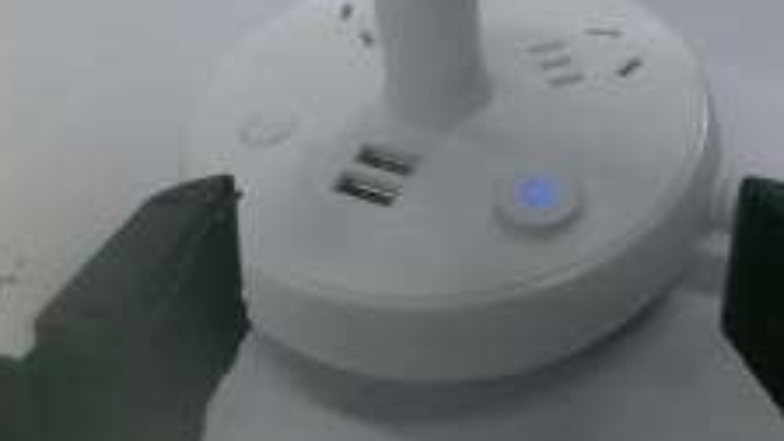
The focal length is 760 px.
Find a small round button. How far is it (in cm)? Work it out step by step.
Pixel: (537, 201)
Opposite edges: (498, 201), (579, 201)
Apparent size = 579 - 498 = 81 px
Real size: about 1.4 cm
Depth = focal length * real size / apparent size = 760 * 1.4 / 81 = 13.1 cm
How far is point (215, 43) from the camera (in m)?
0.243
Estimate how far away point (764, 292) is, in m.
0.089
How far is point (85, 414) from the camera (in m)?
0.072
